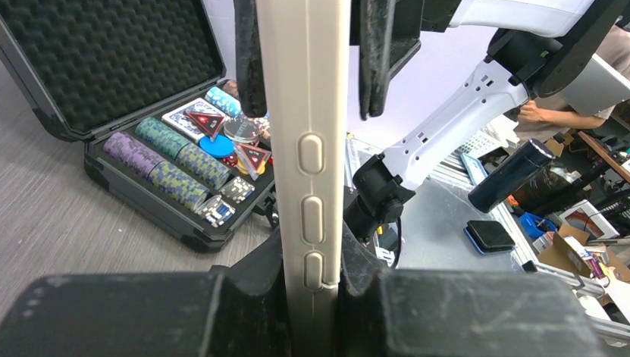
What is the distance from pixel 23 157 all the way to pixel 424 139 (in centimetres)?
52.2

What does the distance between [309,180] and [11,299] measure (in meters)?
0.39

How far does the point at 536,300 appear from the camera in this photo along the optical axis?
0.03m

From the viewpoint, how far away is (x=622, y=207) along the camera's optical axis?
2.74 metres

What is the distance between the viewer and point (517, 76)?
38.7cm

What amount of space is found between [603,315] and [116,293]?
1.08m

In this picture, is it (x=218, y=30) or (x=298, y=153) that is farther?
(x=218, y=30)

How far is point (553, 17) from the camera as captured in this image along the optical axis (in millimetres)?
321

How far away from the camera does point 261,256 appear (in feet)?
0.30

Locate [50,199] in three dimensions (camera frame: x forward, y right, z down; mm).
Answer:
(389, -316, 25)

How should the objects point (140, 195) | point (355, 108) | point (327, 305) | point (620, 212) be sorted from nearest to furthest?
1. point (327, 305)
2. point (140, 195)
3. point (355, 108)
4. point (620, 212)

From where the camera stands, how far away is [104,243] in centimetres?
38.2

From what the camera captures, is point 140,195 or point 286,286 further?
point 140,195

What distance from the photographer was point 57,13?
40.3 cm

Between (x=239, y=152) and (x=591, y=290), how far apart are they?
0.90 meters

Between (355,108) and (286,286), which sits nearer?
(286,286)

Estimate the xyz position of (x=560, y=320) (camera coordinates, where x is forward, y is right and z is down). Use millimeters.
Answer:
(31, 23, 14)

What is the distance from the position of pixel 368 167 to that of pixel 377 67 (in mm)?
426

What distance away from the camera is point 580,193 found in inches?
115.08

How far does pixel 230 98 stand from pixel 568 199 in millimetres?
3442

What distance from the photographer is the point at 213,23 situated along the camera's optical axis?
627 mm

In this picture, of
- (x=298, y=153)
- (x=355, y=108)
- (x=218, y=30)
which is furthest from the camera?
(x=355, y=108)

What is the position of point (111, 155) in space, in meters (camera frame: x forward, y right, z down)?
(0.407, -0.254, -0.029)
